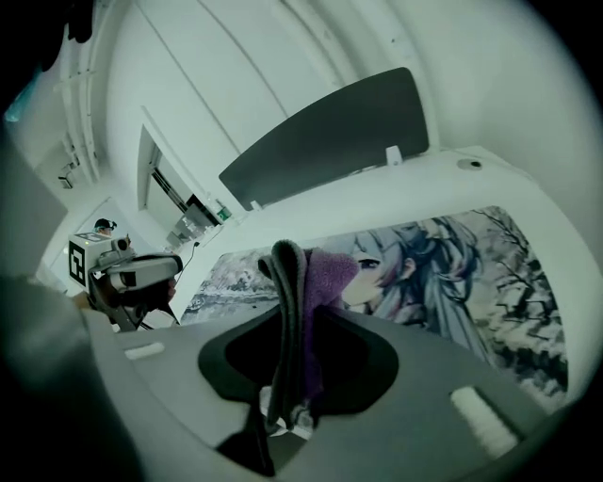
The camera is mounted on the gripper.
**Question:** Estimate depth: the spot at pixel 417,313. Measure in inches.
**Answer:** 4.7 in

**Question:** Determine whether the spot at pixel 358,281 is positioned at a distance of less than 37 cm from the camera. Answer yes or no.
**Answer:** yes

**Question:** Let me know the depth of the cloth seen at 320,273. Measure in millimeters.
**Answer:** 99 mm

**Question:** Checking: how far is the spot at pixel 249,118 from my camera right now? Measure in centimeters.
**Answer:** 48.2 cm

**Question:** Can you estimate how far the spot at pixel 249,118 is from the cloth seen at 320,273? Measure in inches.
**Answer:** 27.2 in

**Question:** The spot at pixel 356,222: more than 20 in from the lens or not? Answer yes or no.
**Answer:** no

